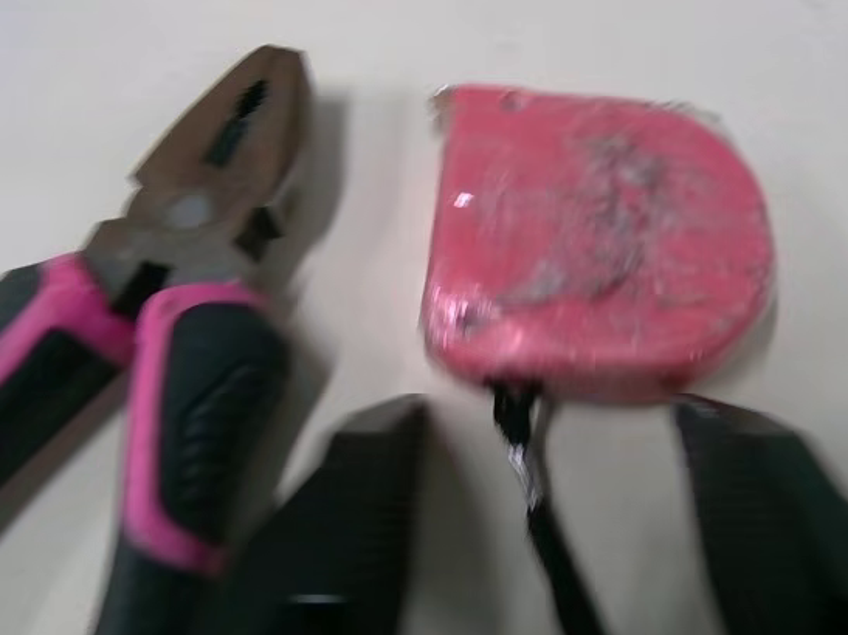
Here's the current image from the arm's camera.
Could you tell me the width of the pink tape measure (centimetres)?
6 centimetres
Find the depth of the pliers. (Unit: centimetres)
9 centimetres
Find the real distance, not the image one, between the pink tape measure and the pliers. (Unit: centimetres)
7 centimetres
